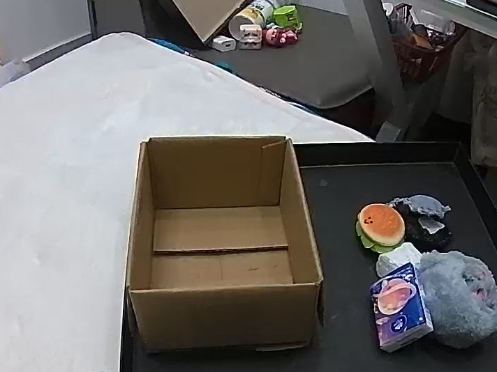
Because of the purple tissue pack, which side of the frame is the risky lane, left or right?

right

Moving the center of a region of interest from the grey fluffy ball over to the burger plush, is the horizontal move to the left or right?

left

Measuring x from the photo's centre, increasing to the right, is the burger plush's horizontal error positive or negative?

positive

If a gradient fades the image to black at its top edge, which of the purple tissue pack or the burger plush would be dimmed more?

the burger plush

After a horizontal flip (left swapped with right), which half of the image would the grey fluffy ball be in, right or left?

left

